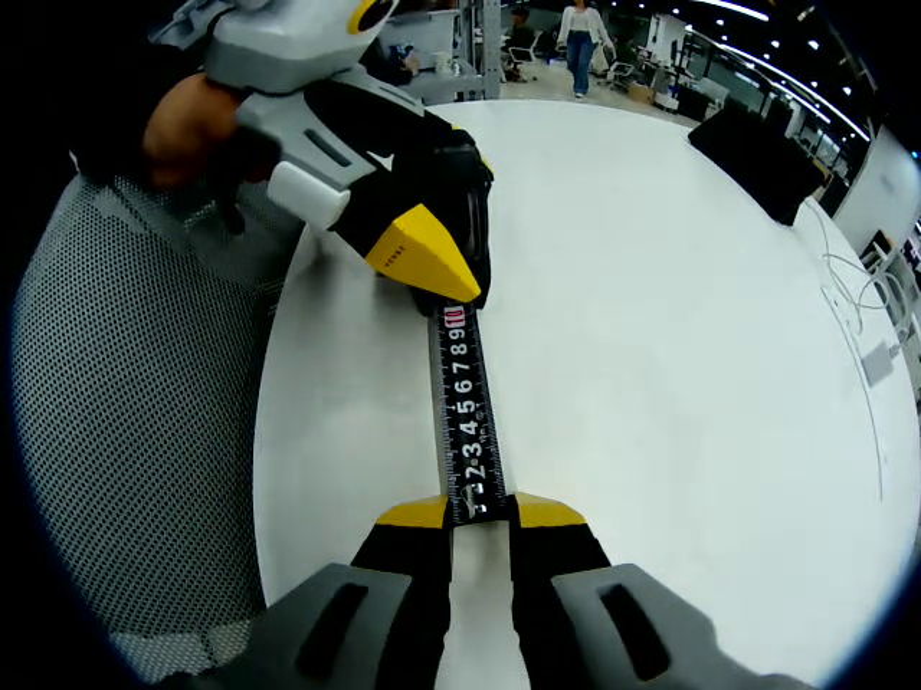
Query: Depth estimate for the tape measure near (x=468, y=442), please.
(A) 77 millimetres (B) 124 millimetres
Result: (B) 124 millimetres
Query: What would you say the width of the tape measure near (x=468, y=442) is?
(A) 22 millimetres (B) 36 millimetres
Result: (A) 22 millimetres
